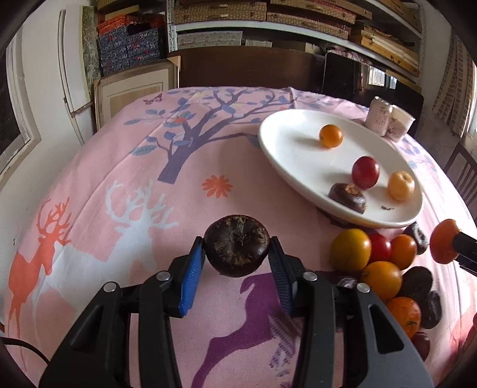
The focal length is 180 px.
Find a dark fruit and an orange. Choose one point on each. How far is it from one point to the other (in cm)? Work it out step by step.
Dark fruit: pixel (235, 241), depth: about 10.5 cm
Orange: pixel (383, 276), depth: about 9.5 cm
Gap in the image plane: about 11.7 cm
Depth gap = 10.5 - 9.5 = 1.0 cm
Total distance = sqrt(gap in the image plane^2 + depth gap^2) = sqrt(11.7^2 + 1.0^2) = 11.7 cm
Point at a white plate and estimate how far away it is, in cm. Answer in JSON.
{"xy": [310, 167], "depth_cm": 21.7}
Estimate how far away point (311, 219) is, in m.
0.17
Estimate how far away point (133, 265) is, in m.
0.13
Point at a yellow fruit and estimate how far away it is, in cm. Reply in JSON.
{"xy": [350, 252], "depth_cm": 11.3}
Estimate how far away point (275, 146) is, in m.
0.23
